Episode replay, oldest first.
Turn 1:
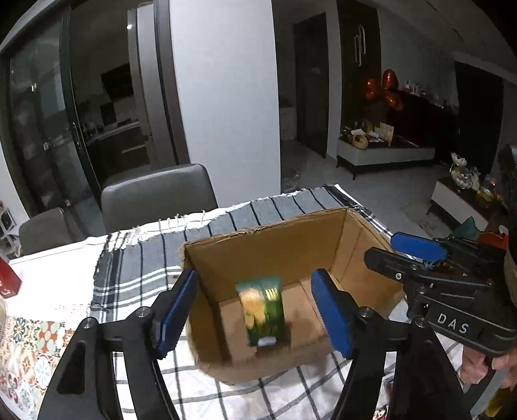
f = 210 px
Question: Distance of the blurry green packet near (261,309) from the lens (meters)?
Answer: Its depth is about 0.186 meters.

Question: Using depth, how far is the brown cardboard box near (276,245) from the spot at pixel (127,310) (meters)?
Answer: Looks like 0.311 meters.

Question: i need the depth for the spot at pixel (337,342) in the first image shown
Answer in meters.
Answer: About 0.071 meters from the camera.

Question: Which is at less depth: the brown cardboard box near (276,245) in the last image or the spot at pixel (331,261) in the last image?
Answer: The closer one is the brown cardboard box near (276,245) in the last image.

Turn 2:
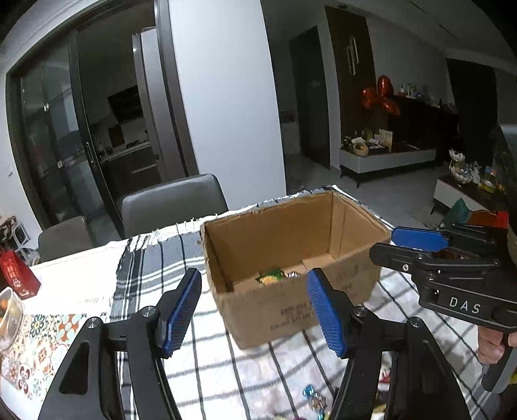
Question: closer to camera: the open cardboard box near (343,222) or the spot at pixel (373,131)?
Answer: The open cardboard box near (343,222) sits closer.

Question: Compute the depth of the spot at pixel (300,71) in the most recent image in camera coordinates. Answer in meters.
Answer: That's 2.652 meters.

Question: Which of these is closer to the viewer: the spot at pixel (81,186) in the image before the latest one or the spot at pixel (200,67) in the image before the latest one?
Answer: The spot at pixel (200,67) in the image before the latest one sits closer.

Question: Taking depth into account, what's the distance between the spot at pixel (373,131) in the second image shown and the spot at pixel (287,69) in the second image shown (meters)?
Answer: Around 1.754 meters, point to point.

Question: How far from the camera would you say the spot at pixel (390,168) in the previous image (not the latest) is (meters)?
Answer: Estimated at 2.479 meters.

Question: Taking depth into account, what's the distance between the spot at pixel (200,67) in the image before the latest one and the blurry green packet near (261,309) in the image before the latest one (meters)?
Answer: About 1.207 meters, straight-line.

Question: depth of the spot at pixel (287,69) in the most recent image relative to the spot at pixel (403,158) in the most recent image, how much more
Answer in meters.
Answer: Close to 0.616 meters.

